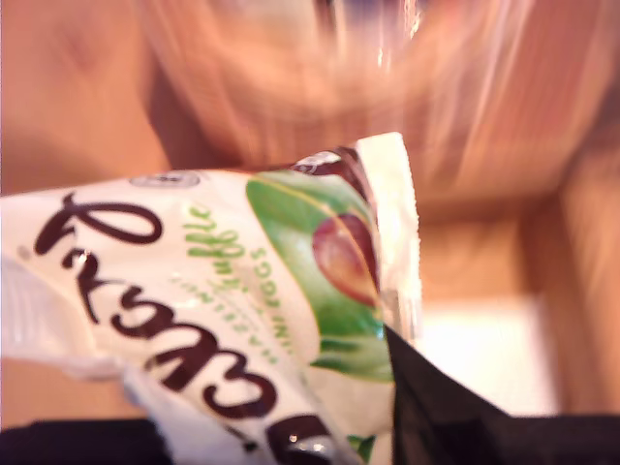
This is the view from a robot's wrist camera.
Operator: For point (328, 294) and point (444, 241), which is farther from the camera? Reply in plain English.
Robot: Looking at point (328, 294) and point (444, 241), the one further back is point (444, 241).
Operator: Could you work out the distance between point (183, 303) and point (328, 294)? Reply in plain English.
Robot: The straight-line distance between point (183, 303) and point (328, 294) is 2.9cm.
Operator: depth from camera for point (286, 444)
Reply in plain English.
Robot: The depth of point (286, 444) is 7.7cm.
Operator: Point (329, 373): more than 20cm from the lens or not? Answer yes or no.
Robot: No.
